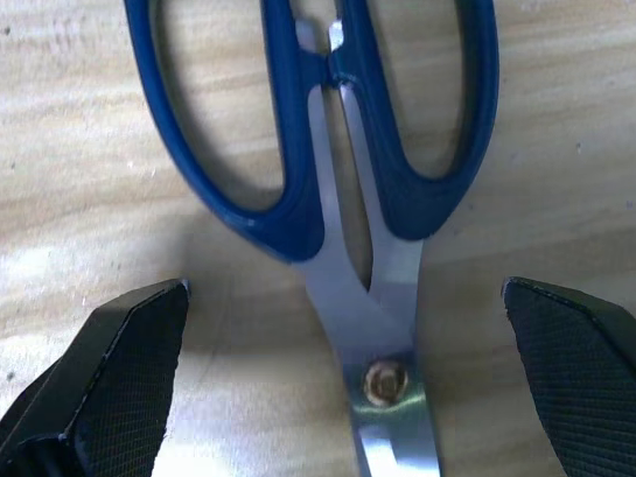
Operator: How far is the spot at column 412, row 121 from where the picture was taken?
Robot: Roughly 11.8 centimeters.
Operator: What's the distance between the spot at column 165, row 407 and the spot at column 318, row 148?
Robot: Roughly 6.5 centimeters.
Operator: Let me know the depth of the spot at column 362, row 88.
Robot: Roughly 11.0 centimeters.
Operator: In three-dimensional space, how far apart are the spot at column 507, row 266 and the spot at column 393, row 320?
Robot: Roughly 3.4 centimeters.
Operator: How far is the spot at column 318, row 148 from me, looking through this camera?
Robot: Roughly 10.7 centimeters.
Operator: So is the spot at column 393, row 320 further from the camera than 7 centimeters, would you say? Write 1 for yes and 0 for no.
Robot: 1
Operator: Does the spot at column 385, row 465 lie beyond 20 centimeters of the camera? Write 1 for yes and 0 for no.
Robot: 0
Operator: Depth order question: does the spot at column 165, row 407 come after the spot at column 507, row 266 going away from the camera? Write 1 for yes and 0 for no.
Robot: 0
